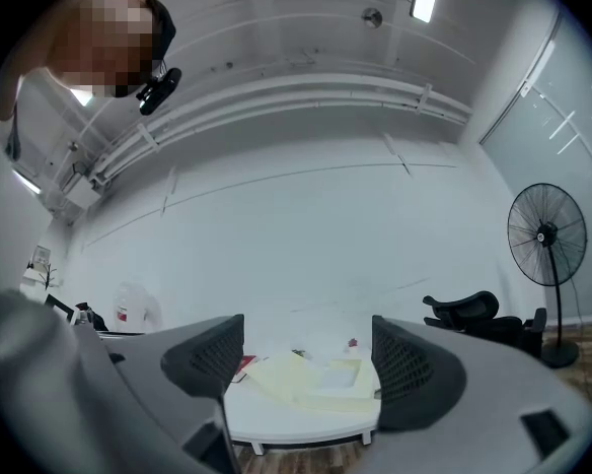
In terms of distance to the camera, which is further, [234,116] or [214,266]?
[234,116]

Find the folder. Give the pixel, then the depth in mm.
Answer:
(307, 381), 572 mm

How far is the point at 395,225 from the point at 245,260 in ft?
3.68

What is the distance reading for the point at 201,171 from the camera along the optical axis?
1.46 metres

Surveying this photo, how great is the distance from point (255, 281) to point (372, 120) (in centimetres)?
227.4

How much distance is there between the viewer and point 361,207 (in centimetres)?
109.3

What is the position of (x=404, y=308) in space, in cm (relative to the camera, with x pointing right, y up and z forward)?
(69.9, -46.0, 79.3)

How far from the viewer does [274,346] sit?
2.640 ft

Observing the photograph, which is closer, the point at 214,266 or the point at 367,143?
the point at 214,266

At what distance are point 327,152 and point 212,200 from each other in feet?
3.81

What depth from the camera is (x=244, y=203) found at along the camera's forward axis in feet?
3.96

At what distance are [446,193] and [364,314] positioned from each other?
1406 mm

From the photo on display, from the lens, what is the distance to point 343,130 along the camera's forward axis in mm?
1509

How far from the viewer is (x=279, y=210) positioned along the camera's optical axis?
3.769 feet

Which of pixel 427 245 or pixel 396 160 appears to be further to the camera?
pixel 396 160

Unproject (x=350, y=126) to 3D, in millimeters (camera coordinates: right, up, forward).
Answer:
(629, 1333, 1538)

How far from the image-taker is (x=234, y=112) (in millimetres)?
1122

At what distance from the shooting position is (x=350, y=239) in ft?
3.31
